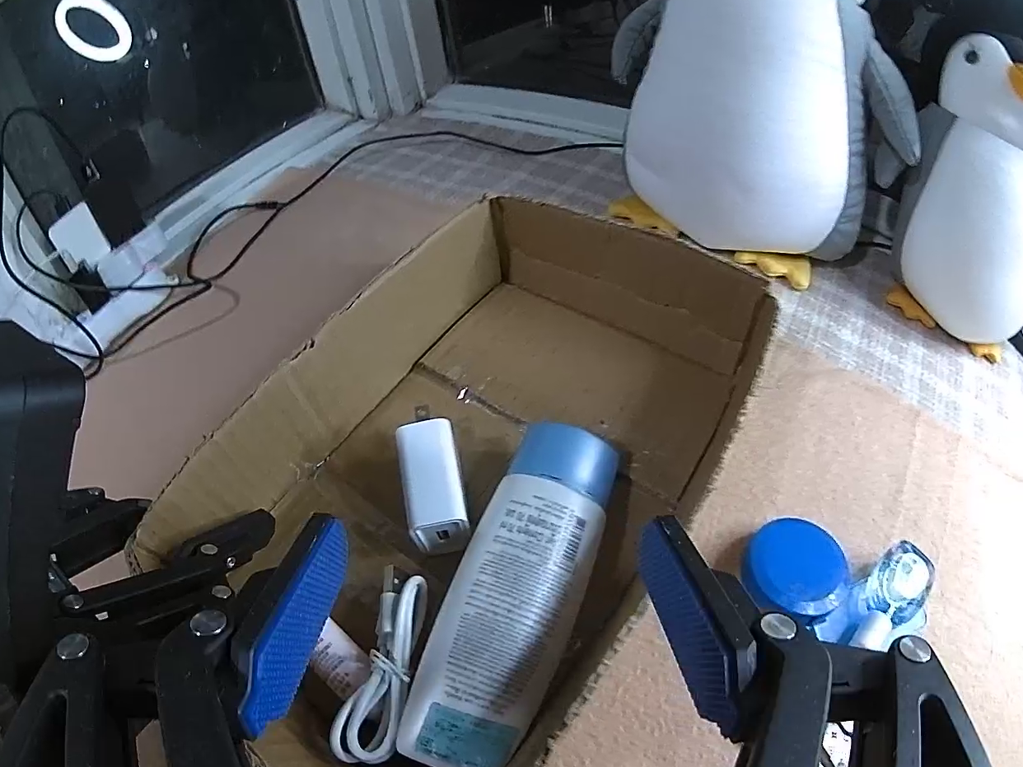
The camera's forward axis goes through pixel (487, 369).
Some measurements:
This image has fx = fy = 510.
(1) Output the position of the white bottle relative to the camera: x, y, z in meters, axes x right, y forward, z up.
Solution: (0.004, 0.161, -0.074)
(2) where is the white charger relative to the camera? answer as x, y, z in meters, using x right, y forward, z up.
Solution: (-0.023, 0.191, -0.037)
